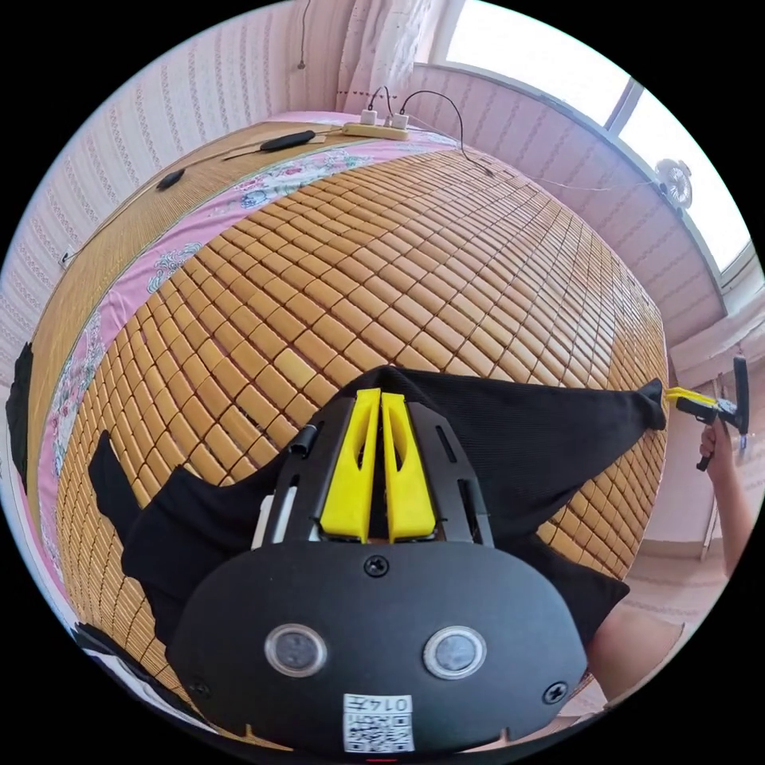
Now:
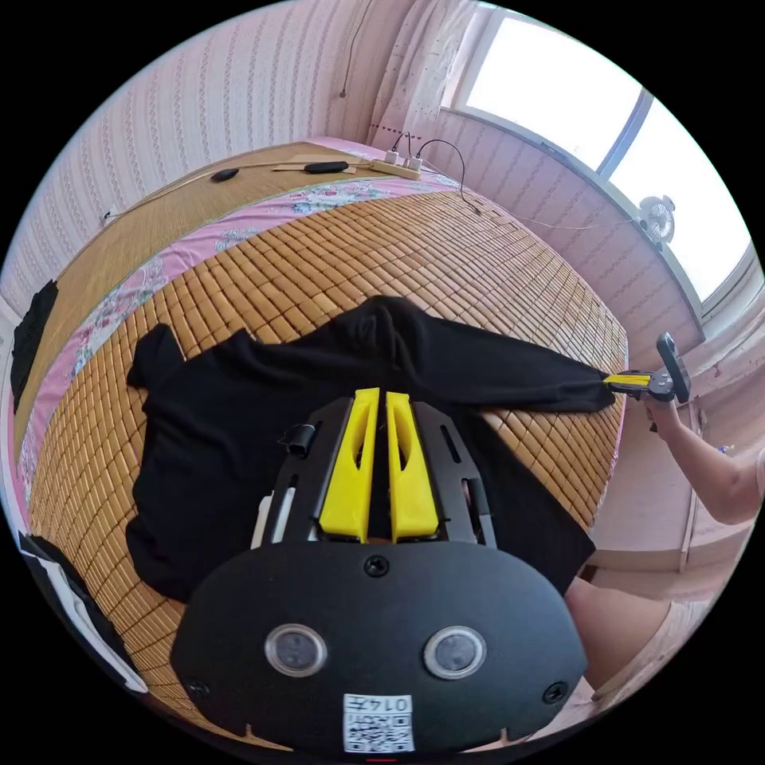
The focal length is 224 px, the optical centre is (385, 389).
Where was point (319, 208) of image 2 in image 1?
[277, 194]
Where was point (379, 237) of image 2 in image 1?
[368, 223]
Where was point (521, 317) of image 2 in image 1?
[576, 328]
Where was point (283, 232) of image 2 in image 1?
[227, 242]
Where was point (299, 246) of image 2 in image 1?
[248, 261]
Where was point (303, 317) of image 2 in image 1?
[265, 401]
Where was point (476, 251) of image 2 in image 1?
[506, 228]
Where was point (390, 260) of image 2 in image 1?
[391, 260]
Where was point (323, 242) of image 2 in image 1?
[284, 247]
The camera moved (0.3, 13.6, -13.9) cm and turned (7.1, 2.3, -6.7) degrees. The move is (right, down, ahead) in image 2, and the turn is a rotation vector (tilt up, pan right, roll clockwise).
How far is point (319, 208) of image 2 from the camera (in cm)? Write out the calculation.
Match in image 1: (277, 194)
Lens distortion: too large to triangulate
Depth ~ 48.3 cm
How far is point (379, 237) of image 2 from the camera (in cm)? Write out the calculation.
Match in image 1: (368, 223)
Lens distortion: too large to triangulate
Depth ~ 45.4 cm
